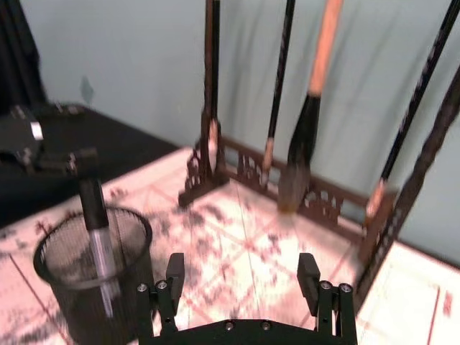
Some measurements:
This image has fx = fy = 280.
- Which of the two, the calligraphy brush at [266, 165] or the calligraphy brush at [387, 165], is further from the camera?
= calligraphy brush at [266, 165]
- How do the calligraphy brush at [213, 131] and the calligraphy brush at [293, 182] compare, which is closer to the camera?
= calligraphy brush at [293, 182]
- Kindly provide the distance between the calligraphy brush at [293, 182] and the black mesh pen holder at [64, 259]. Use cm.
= 22.5
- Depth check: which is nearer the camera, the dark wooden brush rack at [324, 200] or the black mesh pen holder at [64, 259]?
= black mesh pen holder
